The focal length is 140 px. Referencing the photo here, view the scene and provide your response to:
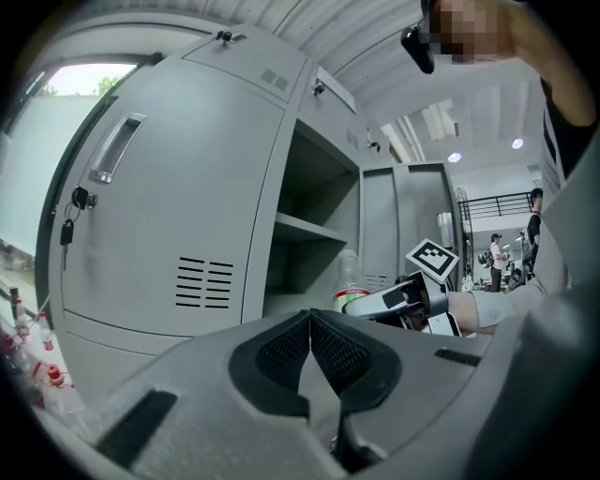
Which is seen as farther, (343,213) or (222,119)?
(343,213)

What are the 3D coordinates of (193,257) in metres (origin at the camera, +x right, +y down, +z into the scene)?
(-0.132, 0.022, 0.144)

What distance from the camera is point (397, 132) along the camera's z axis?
3.110 metres

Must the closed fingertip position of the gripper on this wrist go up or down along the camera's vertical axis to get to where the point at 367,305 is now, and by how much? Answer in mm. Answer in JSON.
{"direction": "down", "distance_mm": 28}

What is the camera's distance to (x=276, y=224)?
29.8 cm

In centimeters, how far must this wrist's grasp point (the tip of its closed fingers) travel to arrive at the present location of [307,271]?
42.8

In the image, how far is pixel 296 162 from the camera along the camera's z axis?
16.40 inches

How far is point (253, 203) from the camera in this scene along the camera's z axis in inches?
7.68

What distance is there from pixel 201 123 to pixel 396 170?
0.458m

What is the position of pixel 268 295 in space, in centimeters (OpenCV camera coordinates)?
(-11.9, 19.2, 45.2)

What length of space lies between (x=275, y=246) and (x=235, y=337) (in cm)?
58.9

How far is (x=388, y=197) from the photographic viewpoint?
0.351 m

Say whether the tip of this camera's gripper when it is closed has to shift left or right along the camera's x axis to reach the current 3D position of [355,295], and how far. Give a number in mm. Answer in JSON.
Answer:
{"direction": "right", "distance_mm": 65}

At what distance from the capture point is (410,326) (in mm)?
151

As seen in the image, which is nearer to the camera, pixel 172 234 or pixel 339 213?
pixel 172 234

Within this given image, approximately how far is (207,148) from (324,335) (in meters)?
0.250

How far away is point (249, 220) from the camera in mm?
190

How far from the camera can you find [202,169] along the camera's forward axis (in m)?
0.152

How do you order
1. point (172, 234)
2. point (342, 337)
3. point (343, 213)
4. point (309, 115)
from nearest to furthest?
point (342, 337) → point (172, 234) → point (309, 115) → point (343, 213)

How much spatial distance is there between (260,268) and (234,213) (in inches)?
3.33

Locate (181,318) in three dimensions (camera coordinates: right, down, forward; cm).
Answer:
(-14.7, 9.5, 12.6)

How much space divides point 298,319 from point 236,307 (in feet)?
0.401

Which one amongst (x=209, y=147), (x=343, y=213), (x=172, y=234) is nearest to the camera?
(x=172, y=234)

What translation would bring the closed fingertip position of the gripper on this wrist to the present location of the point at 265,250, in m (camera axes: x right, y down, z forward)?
(-0.064, -0.036, 0.093)

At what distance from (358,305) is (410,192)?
334 millimetres

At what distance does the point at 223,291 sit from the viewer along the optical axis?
16.2cm

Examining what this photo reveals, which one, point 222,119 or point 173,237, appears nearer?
point 173,237
